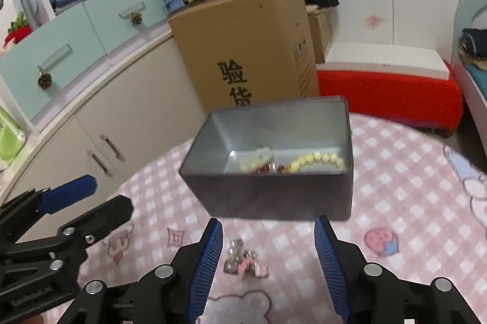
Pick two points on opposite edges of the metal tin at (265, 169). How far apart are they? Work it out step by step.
Actual size ≈ 11.6 cm
Edge pixels: (265, 103), (266, 220)
Size in pixels = √((266 − 265)² + (220 − 103)²) = 117 px
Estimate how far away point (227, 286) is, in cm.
19.2
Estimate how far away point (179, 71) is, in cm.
91.4
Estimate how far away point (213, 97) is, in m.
1.008
